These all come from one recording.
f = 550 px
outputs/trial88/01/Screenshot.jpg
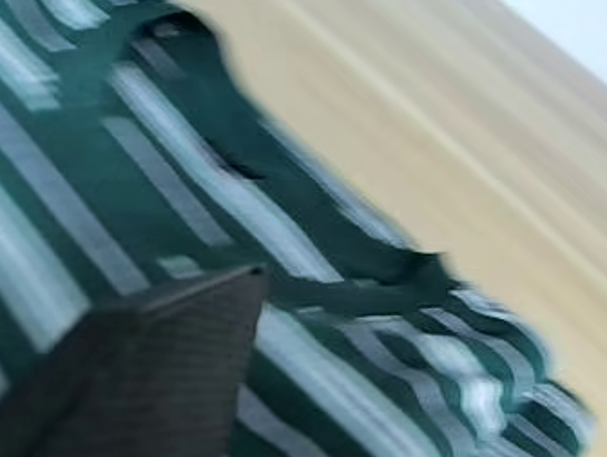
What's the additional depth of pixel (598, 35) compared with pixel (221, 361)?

About 468 mm.

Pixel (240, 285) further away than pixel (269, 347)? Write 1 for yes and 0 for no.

0

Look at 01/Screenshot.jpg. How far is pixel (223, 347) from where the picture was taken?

About 88 mm.

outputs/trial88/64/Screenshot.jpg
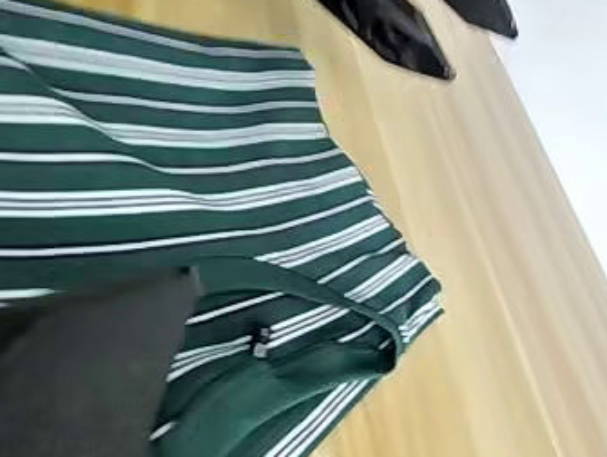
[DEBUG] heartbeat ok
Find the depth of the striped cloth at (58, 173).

About 237 mm.

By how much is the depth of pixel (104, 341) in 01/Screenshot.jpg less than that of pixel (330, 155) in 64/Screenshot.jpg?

310 mm.

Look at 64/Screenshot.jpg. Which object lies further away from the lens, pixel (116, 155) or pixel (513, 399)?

Pixel (513, 399).

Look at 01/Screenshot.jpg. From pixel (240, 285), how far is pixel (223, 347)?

About 10 mm.

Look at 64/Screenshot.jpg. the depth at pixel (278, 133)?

About 351 mm.

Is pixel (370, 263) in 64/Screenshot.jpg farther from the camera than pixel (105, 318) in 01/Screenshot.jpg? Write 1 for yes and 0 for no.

1

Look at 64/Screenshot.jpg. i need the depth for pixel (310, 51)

About 432 mm.

